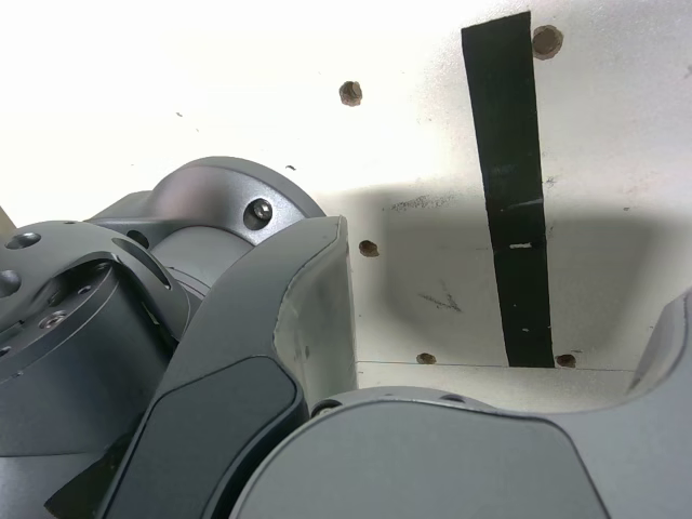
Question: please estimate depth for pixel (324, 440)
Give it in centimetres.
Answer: 5.7 centimetres.

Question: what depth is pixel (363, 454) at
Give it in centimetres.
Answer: 5.5 centimetres.

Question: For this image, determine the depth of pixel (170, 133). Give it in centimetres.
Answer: 18.5 centimetres.

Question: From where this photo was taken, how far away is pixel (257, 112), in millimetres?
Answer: 167 millimetres.

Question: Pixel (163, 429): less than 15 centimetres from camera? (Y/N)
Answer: Y.

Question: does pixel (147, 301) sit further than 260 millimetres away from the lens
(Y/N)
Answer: N.

